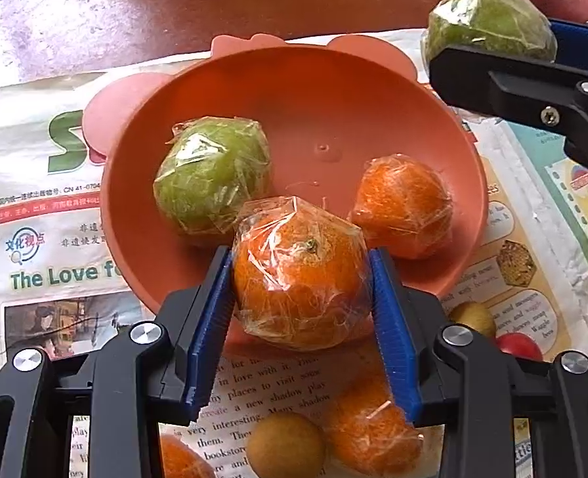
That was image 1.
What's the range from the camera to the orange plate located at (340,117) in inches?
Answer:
7.4 inches.
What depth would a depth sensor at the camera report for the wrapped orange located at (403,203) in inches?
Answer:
5.5 inches.
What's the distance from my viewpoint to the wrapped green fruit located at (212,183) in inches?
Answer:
4.9 inches.
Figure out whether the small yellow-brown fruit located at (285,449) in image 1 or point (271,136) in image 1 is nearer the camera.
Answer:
The small yellow-brown fruit located at (285,449) in image 1.
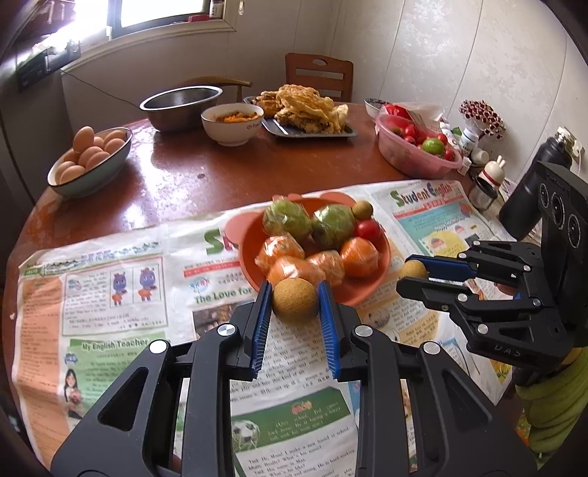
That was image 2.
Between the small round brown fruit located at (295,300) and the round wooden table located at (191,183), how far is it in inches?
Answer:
10.3 inches.
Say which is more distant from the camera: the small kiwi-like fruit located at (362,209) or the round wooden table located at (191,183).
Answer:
The round wooden table.
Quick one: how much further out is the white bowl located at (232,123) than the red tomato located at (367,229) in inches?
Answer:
3.5 inches.
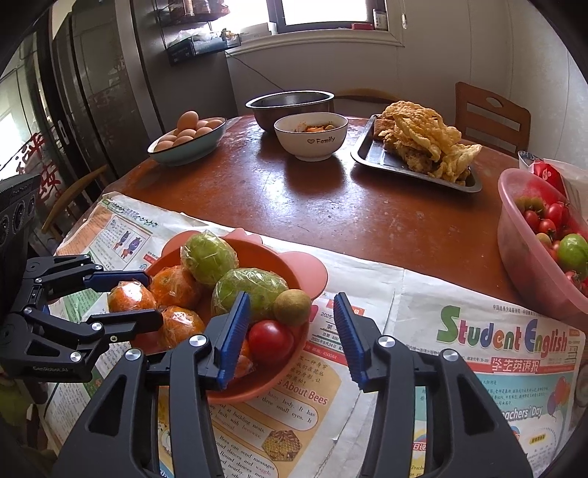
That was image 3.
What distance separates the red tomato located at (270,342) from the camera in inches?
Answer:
4.8 inches.
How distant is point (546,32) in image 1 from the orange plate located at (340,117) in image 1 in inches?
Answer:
4.3 inches.
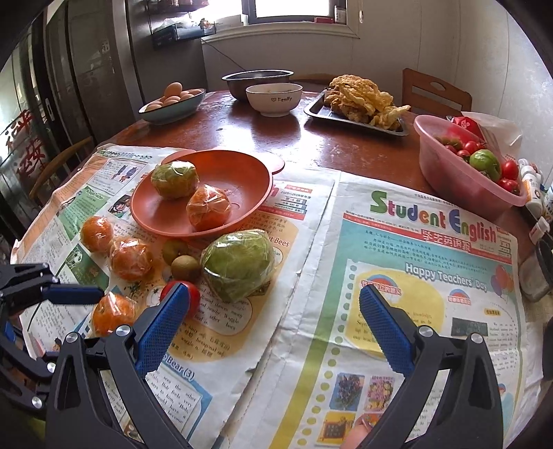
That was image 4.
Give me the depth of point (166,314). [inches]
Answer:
3.2 inches.
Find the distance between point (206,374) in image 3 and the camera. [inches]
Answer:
2.5 inches.
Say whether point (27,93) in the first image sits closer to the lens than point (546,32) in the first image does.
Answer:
No.
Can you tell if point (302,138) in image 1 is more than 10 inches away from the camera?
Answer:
No.
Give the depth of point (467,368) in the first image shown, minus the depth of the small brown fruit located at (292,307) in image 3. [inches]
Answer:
-2.2 inches.
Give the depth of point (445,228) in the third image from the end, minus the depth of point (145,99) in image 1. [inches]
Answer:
6.5 inches.
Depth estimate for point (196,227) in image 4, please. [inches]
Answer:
6.6 inches.
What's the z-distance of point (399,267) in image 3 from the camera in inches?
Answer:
7.2 inches.
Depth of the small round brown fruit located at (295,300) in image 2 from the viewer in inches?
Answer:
4.3 inches.
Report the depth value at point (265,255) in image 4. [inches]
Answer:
5.4 inches.
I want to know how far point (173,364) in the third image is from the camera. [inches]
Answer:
2.4 inches.
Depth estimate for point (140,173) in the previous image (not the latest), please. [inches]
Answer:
17.0 inches.
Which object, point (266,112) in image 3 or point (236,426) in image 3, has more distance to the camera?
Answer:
Point (266,112) in image 3.
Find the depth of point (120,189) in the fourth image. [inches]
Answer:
10.1 inches.
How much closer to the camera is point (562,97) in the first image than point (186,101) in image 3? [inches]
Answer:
26.9 inches.
